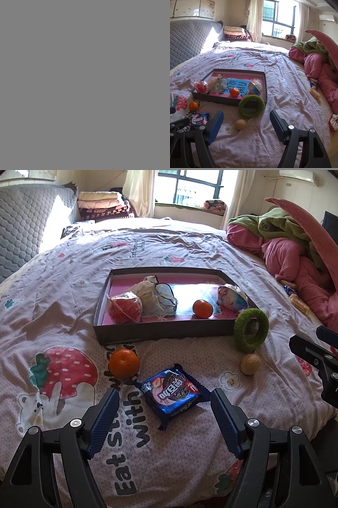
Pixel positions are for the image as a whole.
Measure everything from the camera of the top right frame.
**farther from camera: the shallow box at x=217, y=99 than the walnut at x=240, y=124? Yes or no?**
yes

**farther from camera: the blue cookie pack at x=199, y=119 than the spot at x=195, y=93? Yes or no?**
no

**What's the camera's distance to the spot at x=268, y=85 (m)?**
0.383 m

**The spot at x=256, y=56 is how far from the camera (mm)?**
741 mm

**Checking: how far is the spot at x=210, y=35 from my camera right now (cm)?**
104.6 cm

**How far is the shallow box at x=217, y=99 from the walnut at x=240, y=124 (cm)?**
12.4 cm

